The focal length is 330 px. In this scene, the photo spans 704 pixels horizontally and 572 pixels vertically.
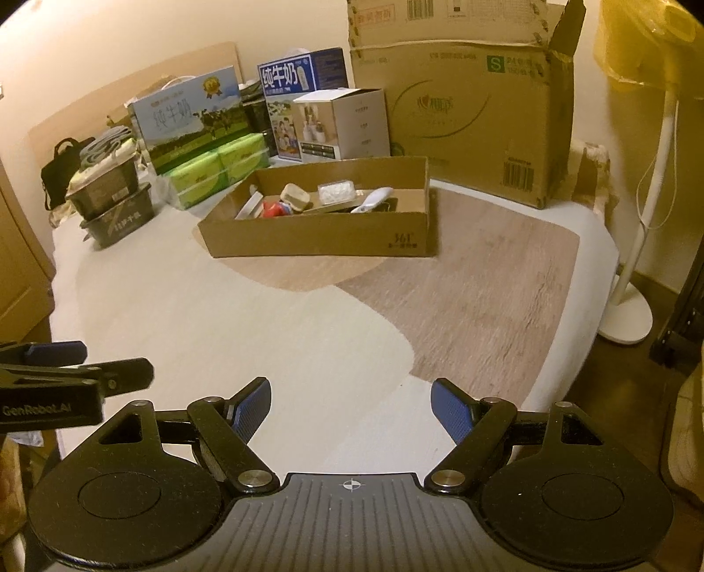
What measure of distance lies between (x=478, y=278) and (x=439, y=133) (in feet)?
1.026

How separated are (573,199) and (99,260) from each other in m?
1.003

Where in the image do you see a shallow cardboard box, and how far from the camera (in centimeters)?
[317,240], 43.0 centimeters

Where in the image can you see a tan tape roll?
(295, 197)

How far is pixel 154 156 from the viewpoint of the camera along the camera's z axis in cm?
61.3

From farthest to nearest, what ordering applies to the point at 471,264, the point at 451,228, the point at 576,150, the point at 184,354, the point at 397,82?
the point at 576,150 > the point at 397,82 > the point at 451,228 > the point at 471,264 > the point at 184,354

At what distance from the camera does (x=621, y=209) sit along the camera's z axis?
79.2 cm

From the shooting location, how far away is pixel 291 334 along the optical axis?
35.3cm

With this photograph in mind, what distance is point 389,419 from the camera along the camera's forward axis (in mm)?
265

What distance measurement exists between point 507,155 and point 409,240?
0.251 m

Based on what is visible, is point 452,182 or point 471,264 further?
point 452,182

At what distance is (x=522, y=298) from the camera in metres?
0.341

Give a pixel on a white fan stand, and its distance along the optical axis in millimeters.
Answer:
[629,319], 792 millimeters

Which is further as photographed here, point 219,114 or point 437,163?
point 219,114

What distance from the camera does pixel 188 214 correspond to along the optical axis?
650 mm

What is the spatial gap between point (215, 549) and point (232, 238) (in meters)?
0.468

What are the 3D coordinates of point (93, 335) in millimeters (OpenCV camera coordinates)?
(-405, 48, 397)

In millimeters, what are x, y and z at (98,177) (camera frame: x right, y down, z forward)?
(-576, -287, 538)

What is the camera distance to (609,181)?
0.554m

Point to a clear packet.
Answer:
(337, 192)

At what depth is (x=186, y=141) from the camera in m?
0.648
